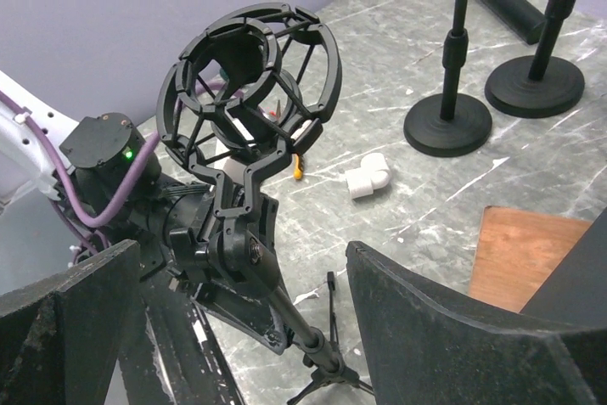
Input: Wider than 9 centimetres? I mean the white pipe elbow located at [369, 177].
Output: Nope
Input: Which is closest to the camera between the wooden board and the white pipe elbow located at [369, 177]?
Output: The wooden board, I think.
